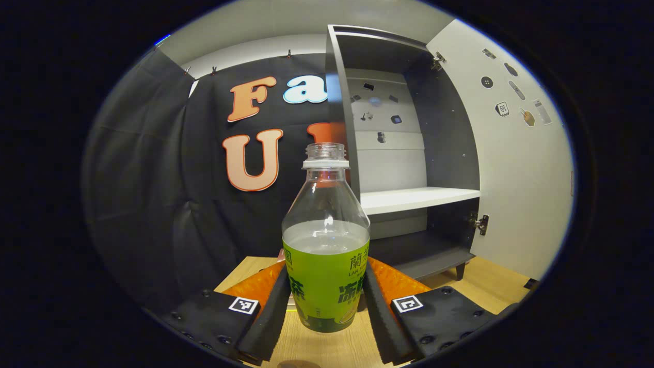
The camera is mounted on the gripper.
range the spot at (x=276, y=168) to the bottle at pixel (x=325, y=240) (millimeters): 650
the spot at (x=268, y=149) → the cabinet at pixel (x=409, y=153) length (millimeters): 588
